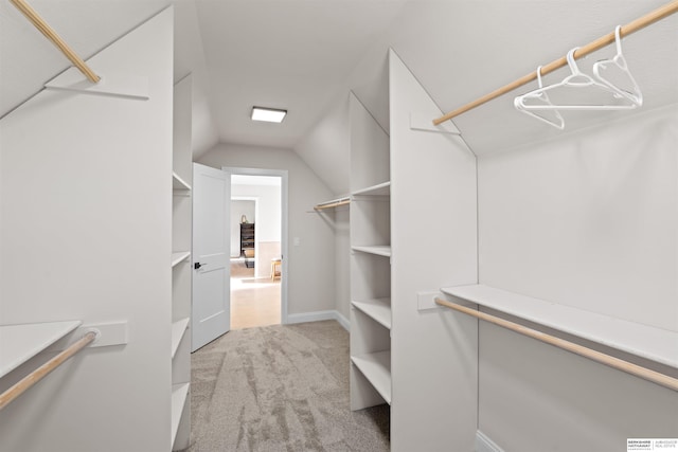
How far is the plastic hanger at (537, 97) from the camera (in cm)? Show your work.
Endpoints: (517, 95), (563, 129)
Actual size ≈ 25.6 cm
Apparent size = sqrt((563 - 517)^2 + (129 - 95)^2) = 57 px
Focal length ≈ 290 px
Distance from the camera = focal length * actual size / apparent size = 290 * 25.6 / 57 = 130.2 cm
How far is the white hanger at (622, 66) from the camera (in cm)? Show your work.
Endpoints: (616, 27), (641, 106)
Actual size ≈ 29.8 cm
Apparent size = sqrt((641 - 616)^2 + (106 - 27)^2) = 83 px
Distance from the camera = focal length * actual size / apparent size = 290 * 29.8 / 83 = 104.1 cm
